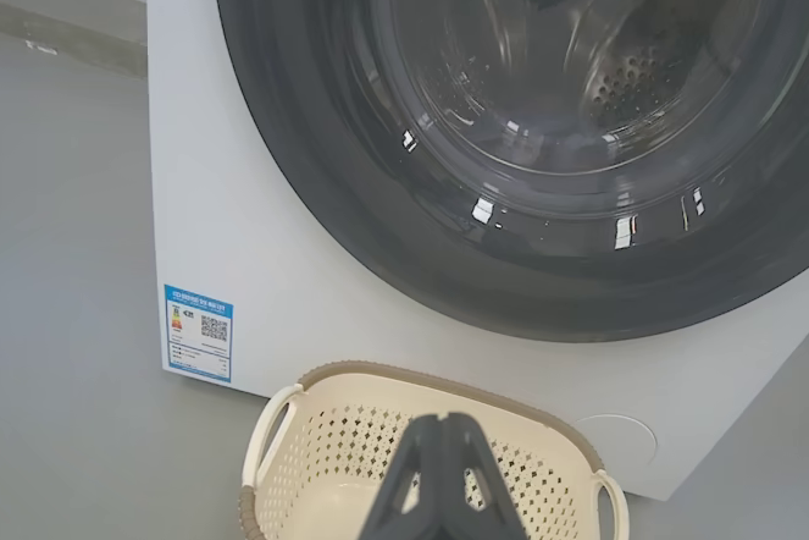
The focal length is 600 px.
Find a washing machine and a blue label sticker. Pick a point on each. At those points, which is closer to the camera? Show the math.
Washing machine: at (554, 126), depth ≈ 45.7 cm
Blue label sticker: at (197, 315), depth ≈ 54.9 cm
Comparison: 45.7 < 54.9
Answer: washing machine
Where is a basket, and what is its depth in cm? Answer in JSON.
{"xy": [343, 413], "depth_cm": 54.0}
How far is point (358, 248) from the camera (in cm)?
45.4
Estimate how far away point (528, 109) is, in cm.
45.4
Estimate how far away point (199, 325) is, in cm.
55.6
